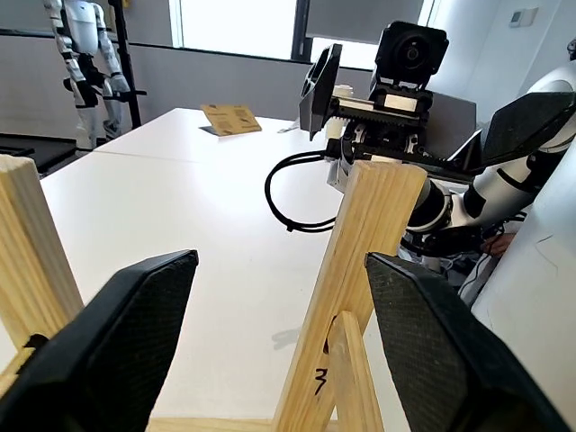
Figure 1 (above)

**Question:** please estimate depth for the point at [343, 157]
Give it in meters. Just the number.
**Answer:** 0.213

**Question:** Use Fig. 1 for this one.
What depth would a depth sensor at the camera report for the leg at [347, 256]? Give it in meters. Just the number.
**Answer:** 0.142

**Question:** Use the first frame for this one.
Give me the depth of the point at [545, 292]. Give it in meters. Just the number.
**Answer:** 0.172

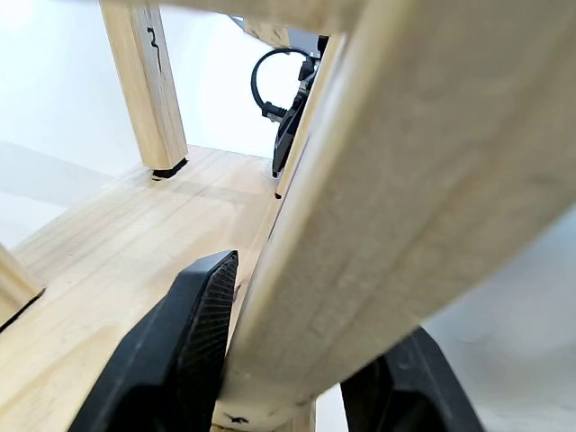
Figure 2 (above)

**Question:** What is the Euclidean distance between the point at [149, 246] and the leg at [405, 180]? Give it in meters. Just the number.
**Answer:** 0.165

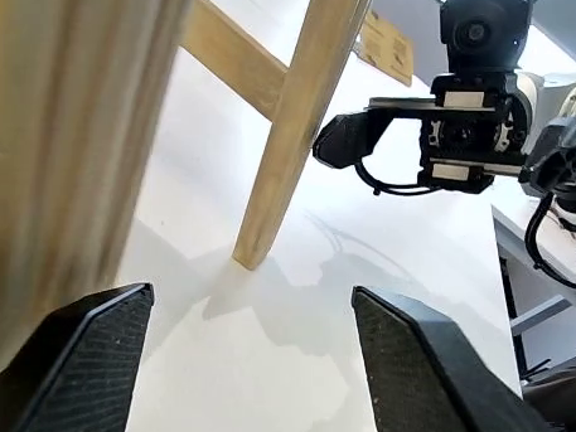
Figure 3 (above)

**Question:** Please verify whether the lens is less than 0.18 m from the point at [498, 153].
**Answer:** No.

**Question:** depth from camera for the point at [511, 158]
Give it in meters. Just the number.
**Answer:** 0.245

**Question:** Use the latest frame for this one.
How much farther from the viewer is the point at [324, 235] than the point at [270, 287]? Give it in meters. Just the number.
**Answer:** 0.089

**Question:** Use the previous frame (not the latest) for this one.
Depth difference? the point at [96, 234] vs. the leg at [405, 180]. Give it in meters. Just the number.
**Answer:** 0.137

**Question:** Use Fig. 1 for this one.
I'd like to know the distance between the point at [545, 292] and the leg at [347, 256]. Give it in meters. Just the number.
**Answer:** 0.137

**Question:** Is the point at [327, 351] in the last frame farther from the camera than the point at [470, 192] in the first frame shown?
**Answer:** No.

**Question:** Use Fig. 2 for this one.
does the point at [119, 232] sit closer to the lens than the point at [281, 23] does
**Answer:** No.

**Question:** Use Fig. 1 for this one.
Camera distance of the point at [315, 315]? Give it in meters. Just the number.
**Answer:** 0.156

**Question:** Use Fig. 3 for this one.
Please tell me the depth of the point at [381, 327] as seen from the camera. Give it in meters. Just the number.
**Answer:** 0.084

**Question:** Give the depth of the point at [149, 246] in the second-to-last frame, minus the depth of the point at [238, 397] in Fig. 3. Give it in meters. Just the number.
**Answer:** -0.028

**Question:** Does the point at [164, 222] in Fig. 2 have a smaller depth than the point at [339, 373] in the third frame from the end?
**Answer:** No.

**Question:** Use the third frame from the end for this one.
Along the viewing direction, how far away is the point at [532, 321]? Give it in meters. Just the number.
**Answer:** 0.178

